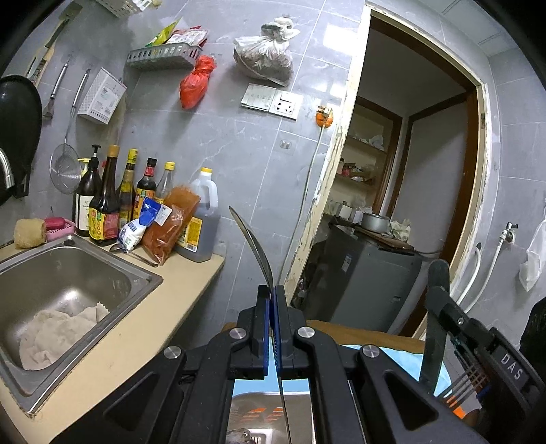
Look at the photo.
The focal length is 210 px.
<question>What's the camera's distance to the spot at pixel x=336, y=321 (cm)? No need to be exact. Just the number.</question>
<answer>112</answer>
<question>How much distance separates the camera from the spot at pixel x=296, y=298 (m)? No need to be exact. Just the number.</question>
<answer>1.72</answer>
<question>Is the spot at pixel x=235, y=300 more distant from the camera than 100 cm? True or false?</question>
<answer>False</answer>
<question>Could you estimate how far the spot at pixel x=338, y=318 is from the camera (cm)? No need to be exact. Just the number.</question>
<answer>112</answer>
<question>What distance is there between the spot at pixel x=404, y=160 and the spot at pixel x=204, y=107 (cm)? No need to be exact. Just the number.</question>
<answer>175</answer>
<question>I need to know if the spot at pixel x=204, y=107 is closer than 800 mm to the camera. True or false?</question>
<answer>True</answer>
